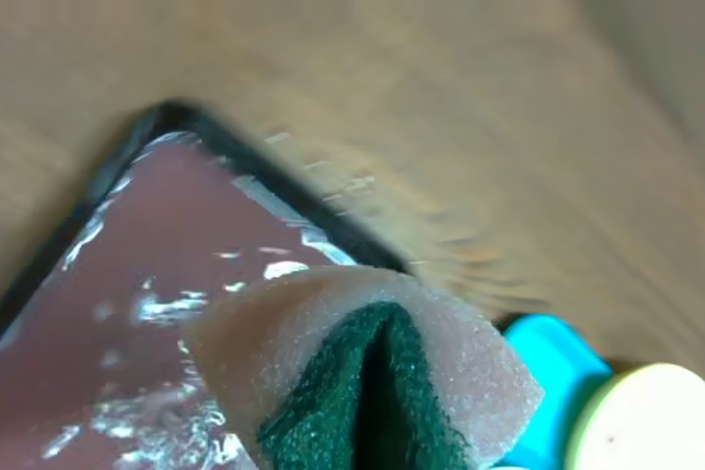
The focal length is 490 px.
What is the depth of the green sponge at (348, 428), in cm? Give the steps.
Real size ≈ 2.5 cm
Opposite edges: (270, 462), (434, 393)
Size in the image = √((434 - 270)² + (462 - 393)²) = 178 px
Distance = focal length × real size / size in the image = 490 × 2.5 / 178 = 6.9 cm
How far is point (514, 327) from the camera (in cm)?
38.1
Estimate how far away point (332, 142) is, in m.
0.326
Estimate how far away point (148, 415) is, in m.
0.269
